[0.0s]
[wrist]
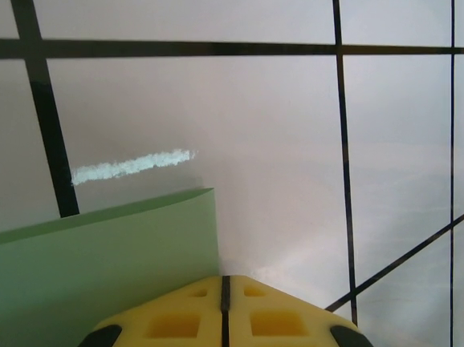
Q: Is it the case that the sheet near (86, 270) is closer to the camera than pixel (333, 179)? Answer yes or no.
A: yes
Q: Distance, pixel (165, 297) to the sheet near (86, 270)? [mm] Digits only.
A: 19
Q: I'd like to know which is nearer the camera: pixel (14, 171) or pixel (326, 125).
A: pixel (14, 171)
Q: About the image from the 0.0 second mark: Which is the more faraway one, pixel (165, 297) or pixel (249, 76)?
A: pixel (249, 76)
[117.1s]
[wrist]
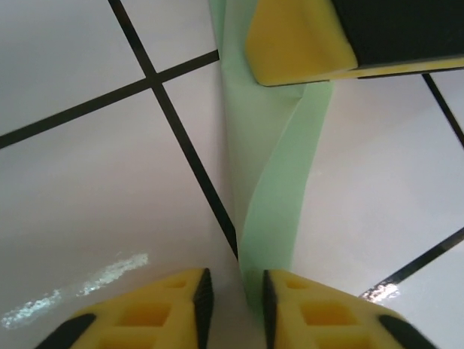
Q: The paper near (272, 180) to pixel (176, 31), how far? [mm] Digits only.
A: 63
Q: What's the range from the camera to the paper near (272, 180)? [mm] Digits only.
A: 104
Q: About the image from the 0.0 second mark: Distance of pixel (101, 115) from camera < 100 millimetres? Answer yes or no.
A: yes
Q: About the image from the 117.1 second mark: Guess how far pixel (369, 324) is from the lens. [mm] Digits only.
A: 61
